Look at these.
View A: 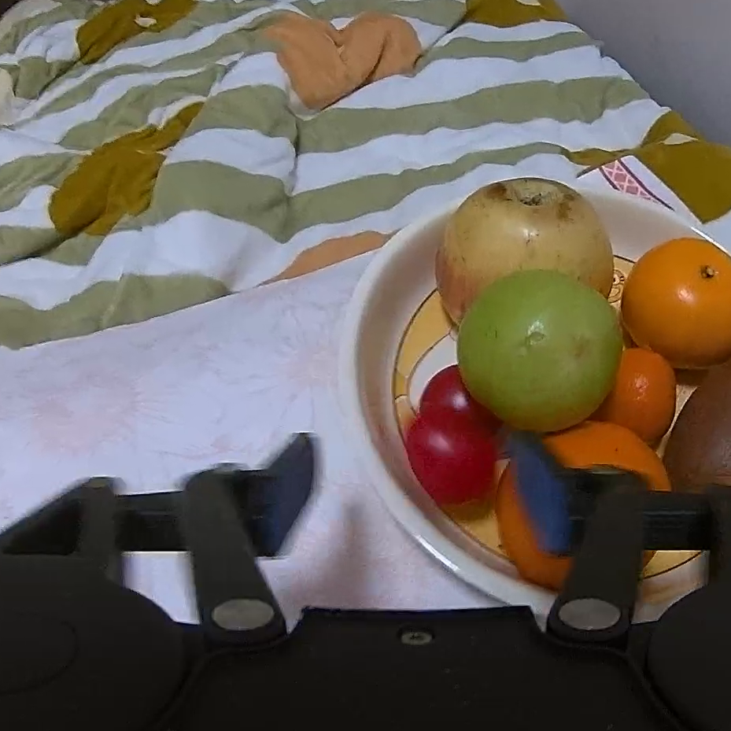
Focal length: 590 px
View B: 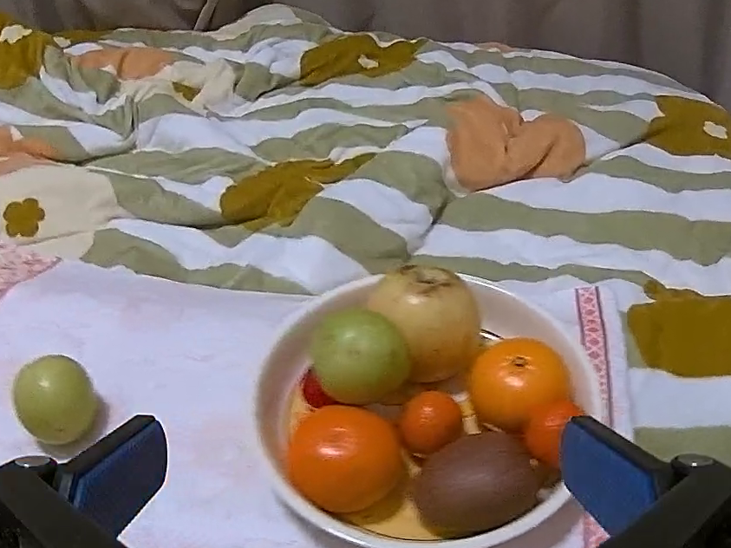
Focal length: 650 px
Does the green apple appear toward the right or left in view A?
Right.
